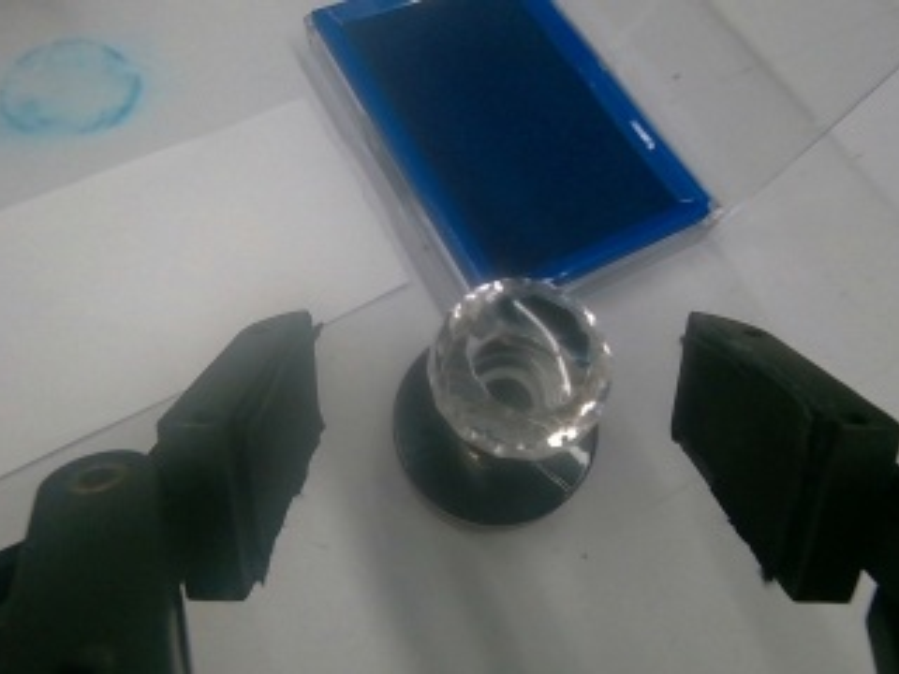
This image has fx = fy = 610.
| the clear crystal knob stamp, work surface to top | 0.07 m |
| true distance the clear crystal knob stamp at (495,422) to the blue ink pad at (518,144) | 0.12 m |
